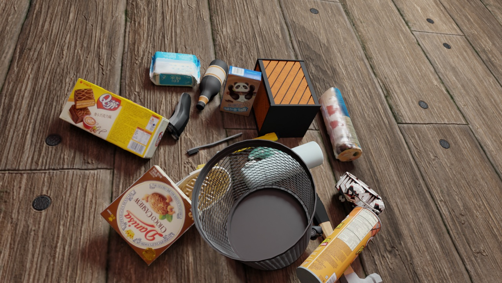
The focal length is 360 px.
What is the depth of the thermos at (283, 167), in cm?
90.4
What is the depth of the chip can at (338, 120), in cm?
106.0
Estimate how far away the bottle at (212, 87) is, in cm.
104.3
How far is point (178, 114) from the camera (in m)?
0.942
